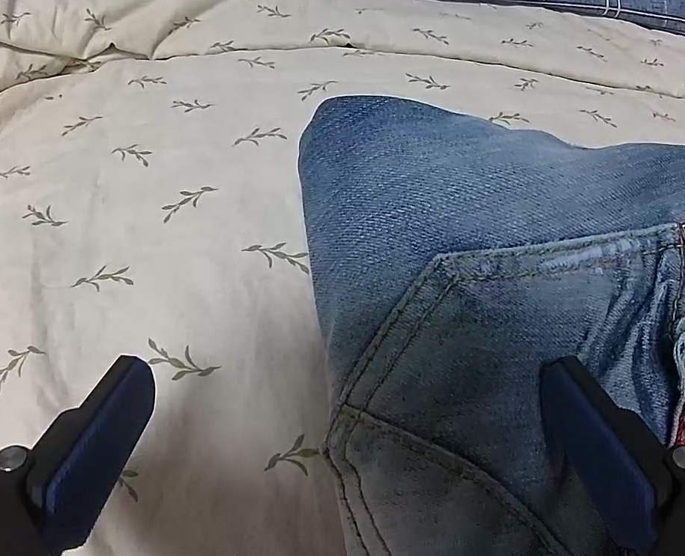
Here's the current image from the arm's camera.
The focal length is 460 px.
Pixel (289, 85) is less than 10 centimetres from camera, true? No.
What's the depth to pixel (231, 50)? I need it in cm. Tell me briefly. Maybe 27.5 centimetres.
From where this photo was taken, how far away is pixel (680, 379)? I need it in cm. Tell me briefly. Approximately 9.7 centimetres.
